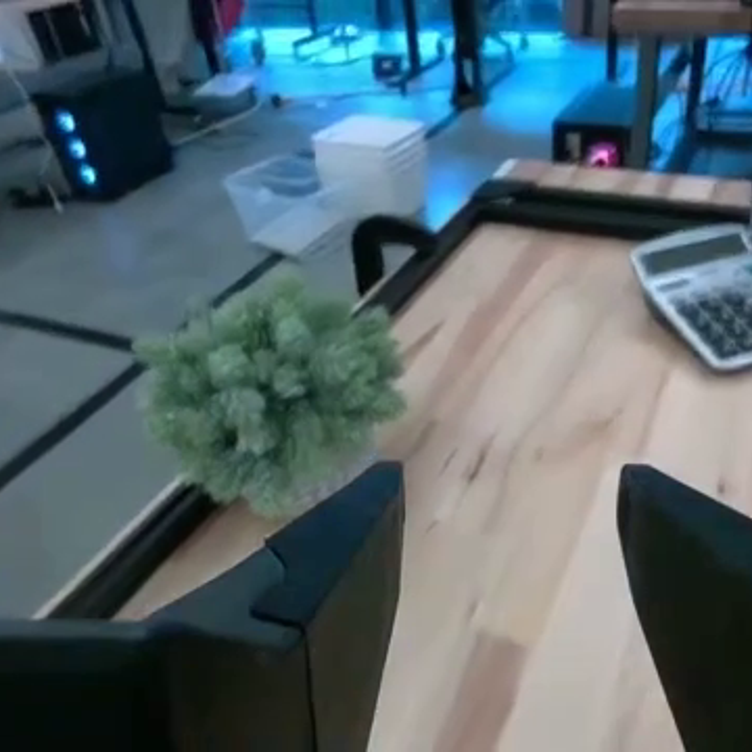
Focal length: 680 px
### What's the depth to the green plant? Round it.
Approximately 0.37 m.

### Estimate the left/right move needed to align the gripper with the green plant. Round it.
Left: 0.11 m.

